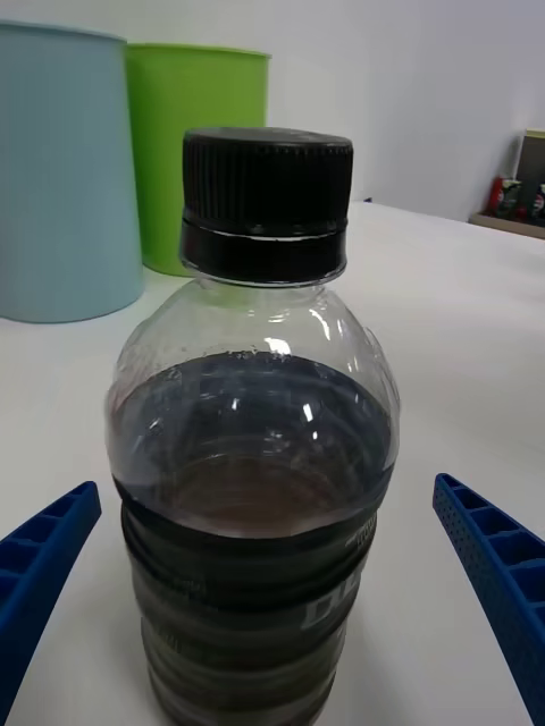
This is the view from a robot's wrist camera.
* **deeper of the spot at pixel column 394, row 484 and the spot at pixel column 76, row 372:** spot at pixel column 76, row 372
* **larger camera distance the spot at pixel column 329, row 537 or the spot at pixel column 346, row 78:** spot at pixel column 346, row 78
* **spatial distance the spot at pixel column 346, row 78 to the spot at pixel column 76, row 372 (centimetres):** 68
* **the spot at pixel column 69, row 419 observed depth (centimetres):** 29
* **range to the spot at pixel column 488, row 272 (centimetres):** 57
* **distance camera to the spot at pixel column 292, row 109 (centimetres):** 67
